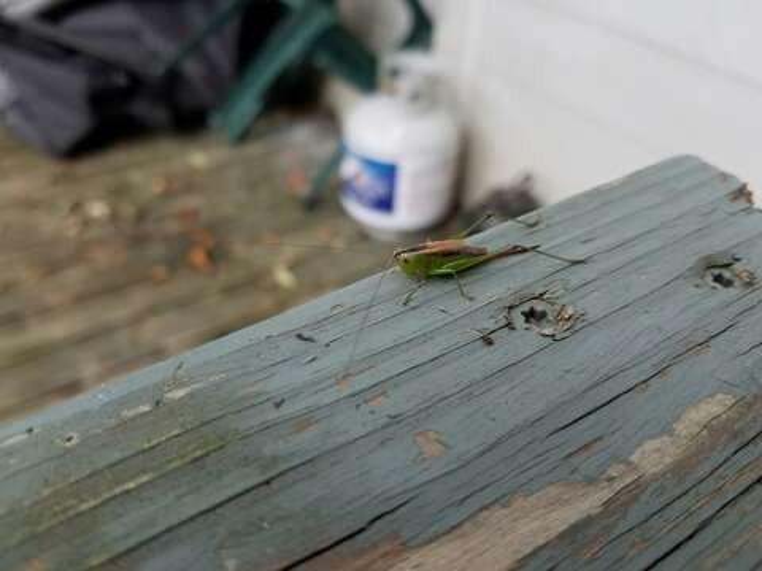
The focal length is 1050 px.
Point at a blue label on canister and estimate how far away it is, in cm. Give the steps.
Pixel: (369, 181)
Endpoints: (343, 159), (392, 203)
Size in pixels = sqrt((392 - 343)**2 + (203 - 159)**2) = 66 px
Real size ~ 16.2 cm
Distance from the camera = focal length * real size / size in pixels = 1050 * 16.2 / 66 = 257.7 cm
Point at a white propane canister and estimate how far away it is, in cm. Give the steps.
Pixel: (400, 153)
Endpoints: (388, 238), (416, 54)
Size in pixels = sqrt((416 - 388)**2 + (238 - 54)**2) = 186 px
Real size ~ 44.9 cm
Distance from the camera = focal length * real size / size in pixels = 1050 * 44.9 / 186 = 253.5 cm
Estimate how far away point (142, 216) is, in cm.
268.6
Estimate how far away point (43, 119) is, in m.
2.852
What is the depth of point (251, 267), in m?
2.520
